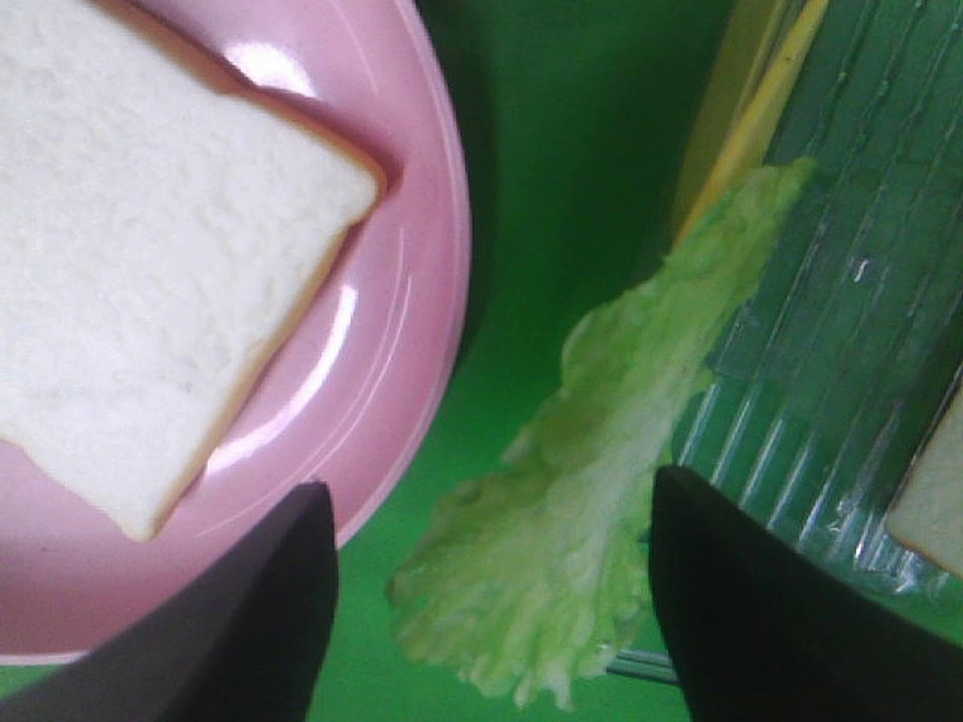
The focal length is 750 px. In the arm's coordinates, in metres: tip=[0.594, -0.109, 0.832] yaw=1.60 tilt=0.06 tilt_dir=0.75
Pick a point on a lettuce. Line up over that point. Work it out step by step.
Lettuce: pixel (602, 497)
Where the gripper would land: (482, 528)
Error right in the image ≈ 0.025 m
Error up in the image ≈ -0.011 m (measured parallel to the ground, though from here the point appears above the landing spot)
Image right, in the arm's axes = (cos(yaw), sin(yaw)) = (cos(1.60), sin(1.60)) = (-0.029, 1.000)
Image up, in the arm's axes = (-sin(yaw), cos(yaw)) = (-1.000, -0.029)
Move = error right · image right + error up · image up = 0.025 · (-0.029, 1.000) + (-0.011) · (-1.000, -0.029) = (0.010, 0.025) m
Target = tip + move = (0.594, -0.109) + (0.010, 0.025) = (0.604, -0.084) m
Length of the move = √(0.010² + 0.025²) = 0.027 m
Lined up before moving (within 0.02 m)? 0.027 ≥ 0.02, so no
